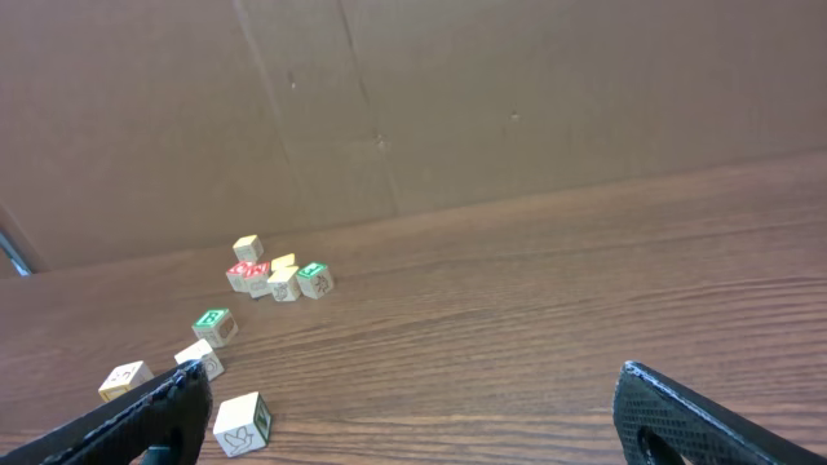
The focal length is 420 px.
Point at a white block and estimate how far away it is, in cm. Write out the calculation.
Pixel: (246, 419)
Edges: (213, 433), (270, 416)
Size in pixels = √((270 − 213)² + (433 − 416)²) = 59 px
Physical size ≈ 4.2 cm
Depth = focal length × physical size / size in pixels = 420 × 4.2 / 59 = 29.9 cm
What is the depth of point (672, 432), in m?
0.07
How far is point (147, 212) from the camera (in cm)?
74.0
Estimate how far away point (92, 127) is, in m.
0.68
